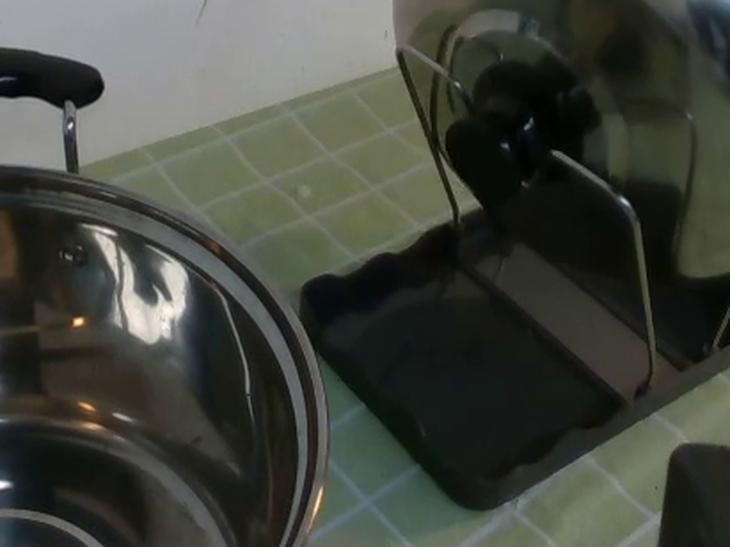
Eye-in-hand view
Checking: how far is the lid at [624, 79] from my camera right now?
(A) 0.706 m (B) 0.407 m
(B) 0.407 m
Report the depth value at the surface at [89, 119].
(A) 0.595 m (B) 0.311 m
(A) 0.595 m
depth from camera for the rack at [466, 379]
(A) 1.029 m (B) 0.543 m (C) 0.287 m (D) 0.152 m
(B) 0.543 m
Assess if the surface at [178, 29] is at a larger distance from the camera than the surface at [324, 114].
(A) No (B) Yes
(A) No
What depth does the camera see the surface at [105, 47] at?
(A) 0.570 m (B) 0.869 m
(A) 0.570 m
